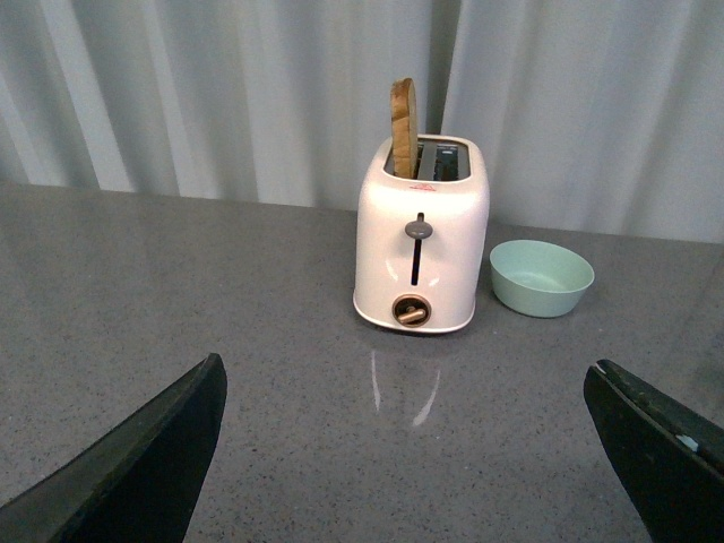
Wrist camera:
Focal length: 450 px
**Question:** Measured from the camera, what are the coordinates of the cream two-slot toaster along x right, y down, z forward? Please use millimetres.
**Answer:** 51, -45, 387

